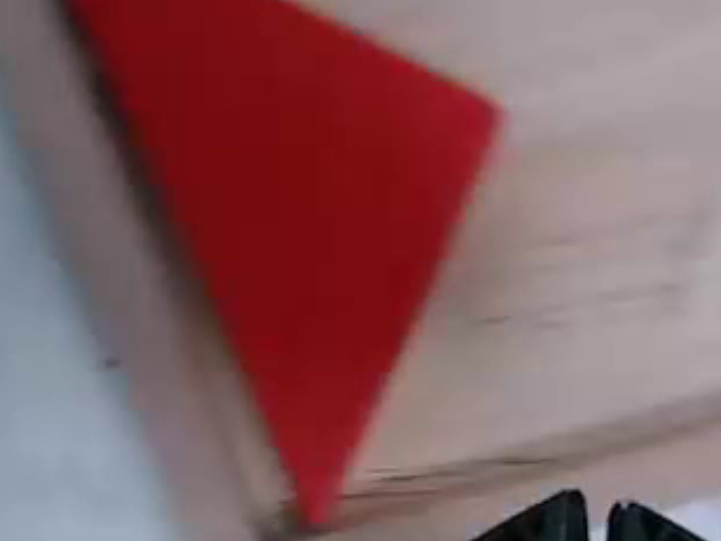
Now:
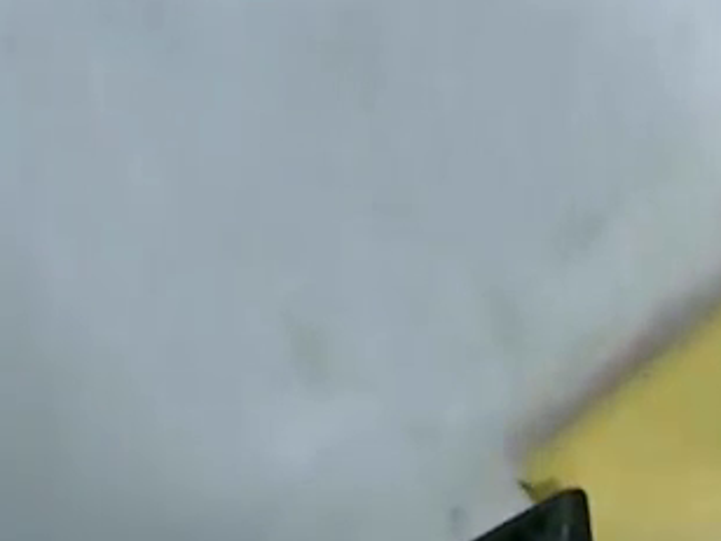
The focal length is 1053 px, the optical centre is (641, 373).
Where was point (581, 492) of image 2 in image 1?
moved
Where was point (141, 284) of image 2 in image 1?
out of view
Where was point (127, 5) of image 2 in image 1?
out of view
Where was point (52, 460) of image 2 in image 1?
out of view
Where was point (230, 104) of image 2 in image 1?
out of view
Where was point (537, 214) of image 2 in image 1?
out of view
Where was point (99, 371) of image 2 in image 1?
out of view
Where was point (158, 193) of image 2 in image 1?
out of view
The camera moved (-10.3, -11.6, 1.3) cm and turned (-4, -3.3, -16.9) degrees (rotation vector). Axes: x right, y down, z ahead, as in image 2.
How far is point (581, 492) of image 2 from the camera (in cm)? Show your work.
In image 1: it moved, so can't triangulate
Estimated depth ~ 13.0 cm
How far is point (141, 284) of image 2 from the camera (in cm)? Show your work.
In image 1: out of view, so can't triangulate
Estimated depth ~ 13.8 cm
